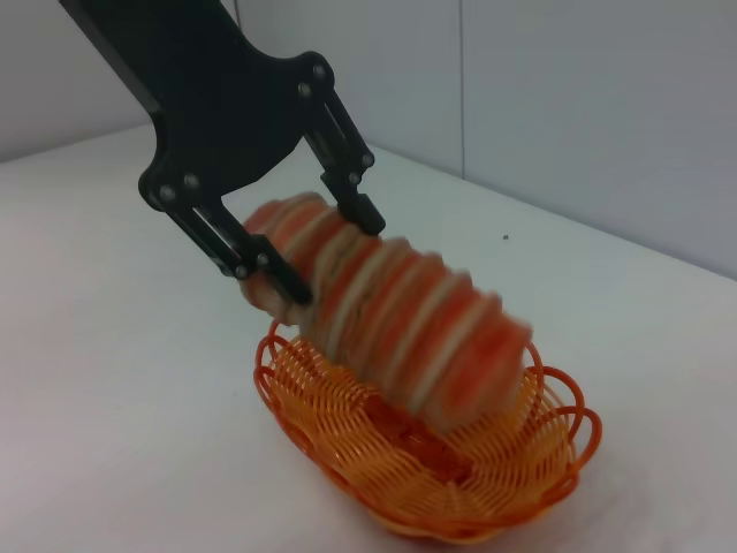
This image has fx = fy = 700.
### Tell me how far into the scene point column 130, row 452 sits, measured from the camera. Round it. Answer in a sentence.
The depth is 37 cm.

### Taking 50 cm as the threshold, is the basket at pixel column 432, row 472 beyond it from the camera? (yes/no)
No

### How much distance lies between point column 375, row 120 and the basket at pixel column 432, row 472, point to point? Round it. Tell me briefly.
About 50 cm apart.

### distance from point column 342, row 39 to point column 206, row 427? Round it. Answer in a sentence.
The distance is about 50 cm.

